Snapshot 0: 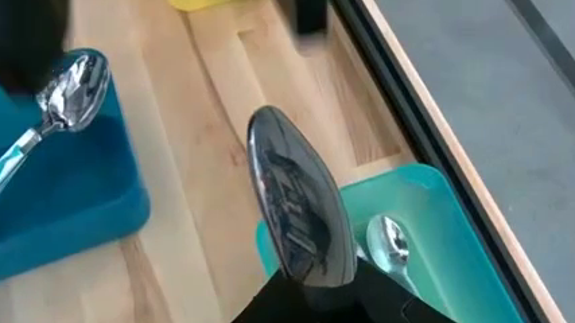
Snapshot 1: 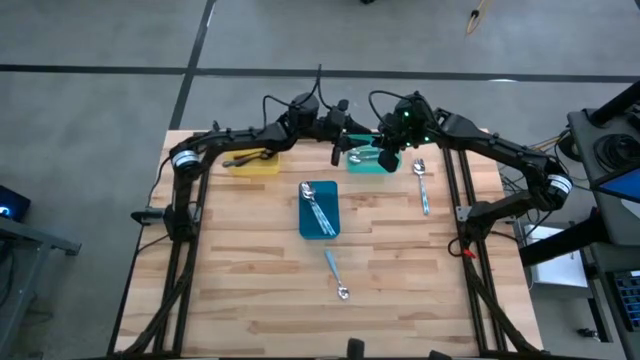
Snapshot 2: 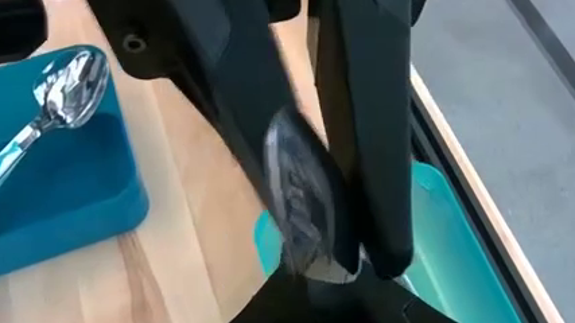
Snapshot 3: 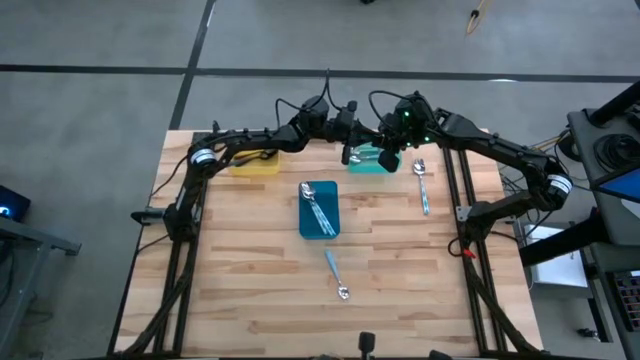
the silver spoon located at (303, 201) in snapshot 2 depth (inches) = 2.6
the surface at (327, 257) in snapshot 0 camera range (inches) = 3.3
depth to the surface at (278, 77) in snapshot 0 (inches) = 15.3
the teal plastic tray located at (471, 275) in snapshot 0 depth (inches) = 10.8
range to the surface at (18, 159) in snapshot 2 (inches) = 11.6
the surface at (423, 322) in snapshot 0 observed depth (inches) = 2.6
